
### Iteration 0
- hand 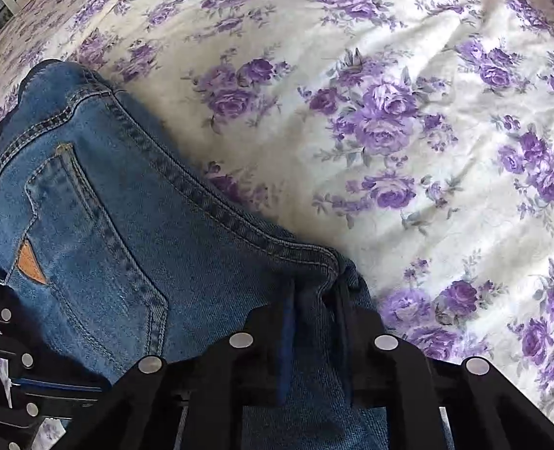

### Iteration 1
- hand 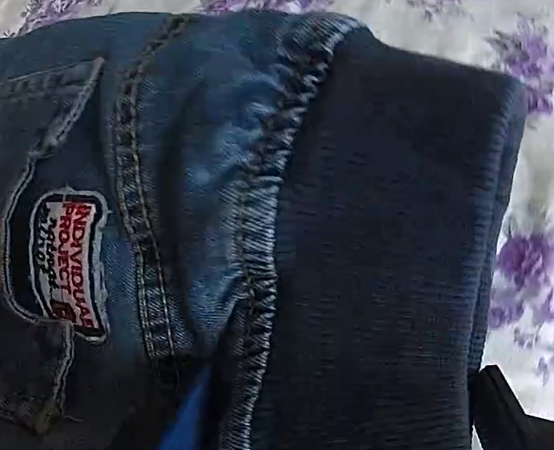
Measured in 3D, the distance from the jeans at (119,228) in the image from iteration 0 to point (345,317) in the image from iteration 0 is 102mm.

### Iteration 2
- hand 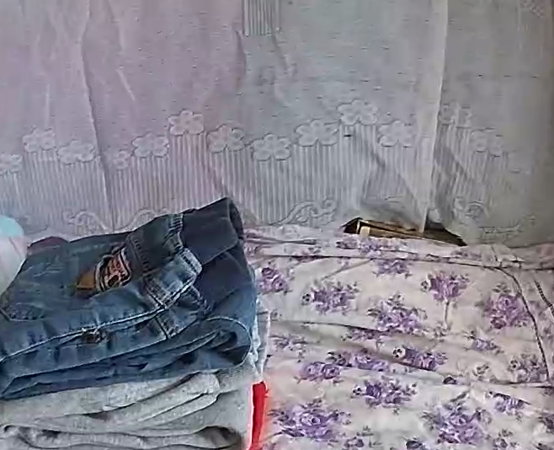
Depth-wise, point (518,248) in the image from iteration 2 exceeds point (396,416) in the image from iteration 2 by 220mm.
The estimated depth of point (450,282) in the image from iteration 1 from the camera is 92mm.
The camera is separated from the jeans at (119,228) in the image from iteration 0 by 123mm.
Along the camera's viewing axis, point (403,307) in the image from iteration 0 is 113mm out.
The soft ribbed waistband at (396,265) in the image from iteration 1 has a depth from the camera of 96mm.
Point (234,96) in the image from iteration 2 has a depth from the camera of 682mm.
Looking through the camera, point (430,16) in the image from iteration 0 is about 146mm away.
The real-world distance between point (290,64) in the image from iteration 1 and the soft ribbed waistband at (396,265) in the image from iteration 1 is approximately 51mm.
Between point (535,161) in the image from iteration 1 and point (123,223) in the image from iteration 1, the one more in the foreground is point (123,223) in the image from iteration 1.
